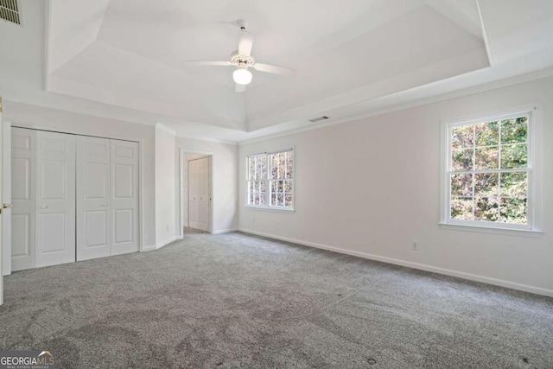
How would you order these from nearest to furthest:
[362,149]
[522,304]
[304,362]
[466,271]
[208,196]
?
[304,362] < [522,304] < [466,271] < [362,149] < [208,196]

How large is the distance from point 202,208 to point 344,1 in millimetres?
5775

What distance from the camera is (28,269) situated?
3.79 meters

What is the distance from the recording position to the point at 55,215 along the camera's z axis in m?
4.02

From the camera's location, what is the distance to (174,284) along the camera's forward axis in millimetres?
3225

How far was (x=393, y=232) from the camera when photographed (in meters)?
4.17

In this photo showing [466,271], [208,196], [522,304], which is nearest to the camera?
[522,304]

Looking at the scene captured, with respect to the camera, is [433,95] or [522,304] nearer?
[522,304]

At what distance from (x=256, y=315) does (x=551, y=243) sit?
131 inches

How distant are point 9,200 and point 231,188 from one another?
167 inches

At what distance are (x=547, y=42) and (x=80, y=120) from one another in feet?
19.6

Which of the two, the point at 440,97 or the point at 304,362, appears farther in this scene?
the point at 440,97

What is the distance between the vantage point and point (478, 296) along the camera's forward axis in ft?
9.46

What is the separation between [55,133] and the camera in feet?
13.2

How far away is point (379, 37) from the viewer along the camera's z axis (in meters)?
3.26

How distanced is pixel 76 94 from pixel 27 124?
2.96 feet

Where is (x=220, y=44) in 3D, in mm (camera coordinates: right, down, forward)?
(-758, -1904, 3555)

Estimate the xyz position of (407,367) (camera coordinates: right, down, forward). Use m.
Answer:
(0.87, 1.22, 1.74)

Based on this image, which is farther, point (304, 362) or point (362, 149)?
point (362, 149)

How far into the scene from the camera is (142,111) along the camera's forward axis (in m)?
4.27

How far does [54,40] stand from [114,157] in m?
2.20

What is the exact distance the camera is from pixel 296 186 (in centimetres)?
572

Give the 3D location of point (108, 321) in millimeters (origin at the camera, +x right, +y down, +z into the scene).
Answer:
(-1496, 1215, 2326)
